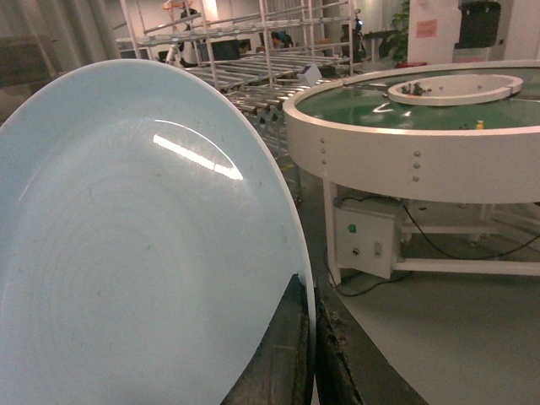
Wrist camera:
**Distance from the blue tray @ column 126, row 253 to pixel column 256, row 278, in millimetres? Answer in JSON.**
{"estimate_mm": 60}

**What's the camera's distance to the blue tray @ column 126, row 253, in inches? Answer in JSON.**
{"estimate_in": 5.3}

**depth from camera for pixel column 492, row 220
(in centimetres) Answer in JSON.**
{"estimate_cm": 180.2}

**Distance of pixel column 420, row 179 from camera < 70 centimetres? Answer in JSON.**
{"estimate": false}

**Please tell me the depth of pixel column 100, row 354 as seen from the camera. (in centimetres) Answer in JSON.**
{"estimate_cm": 13.5}

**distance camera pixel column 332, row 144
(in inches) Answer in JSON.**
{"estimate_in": 51.4}

